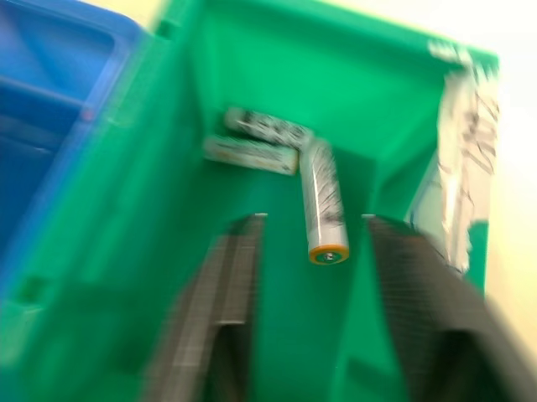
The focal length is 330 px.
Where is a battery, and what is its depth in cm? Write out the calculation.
Pixel: (323, 205)
Opposite edges: (304, 203), (341, 199)
Size in the image = √((341 - 304)² + (203 - 199)²) = 37 px
Real size ≈ 1.9 cm
Depth = focal length · real size / size in the image = 330 · 1.9 / 37 = 16.9 cm
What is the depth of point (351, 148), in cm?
19.8
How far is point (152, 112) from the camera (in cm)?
12.2
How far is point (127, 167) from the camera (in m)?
0.115
